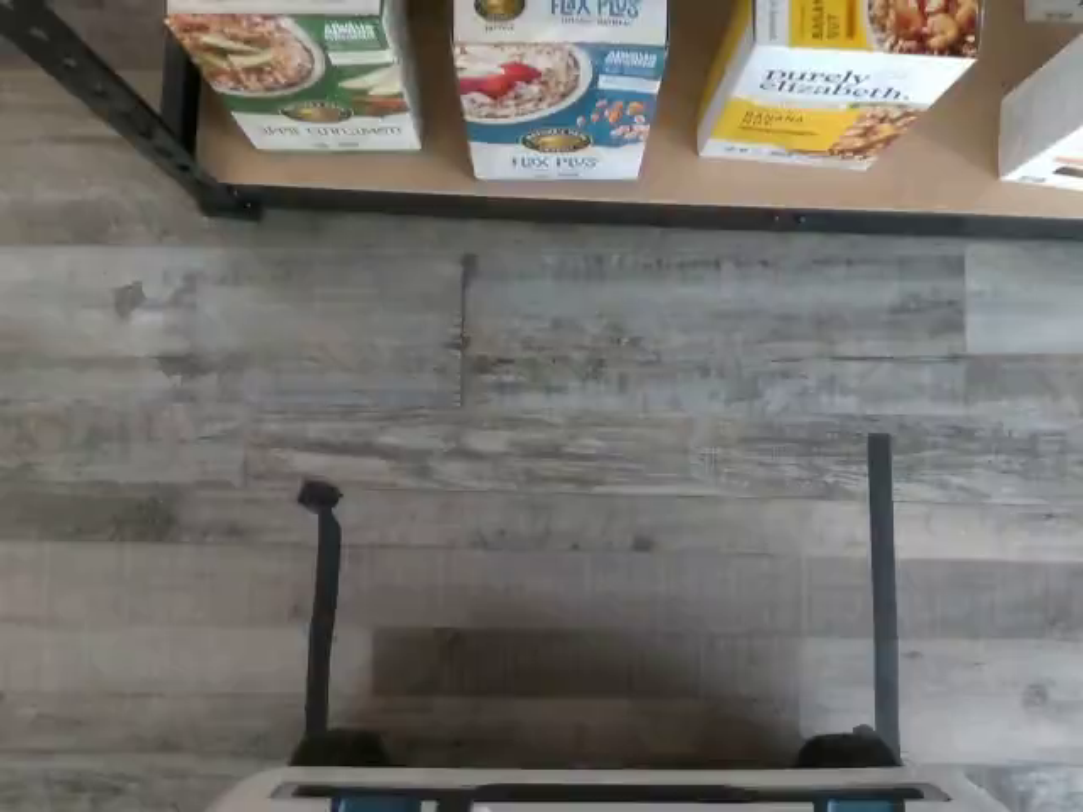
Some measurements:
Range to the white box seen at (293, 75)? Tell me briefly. Its depth is about 647 millimetres.
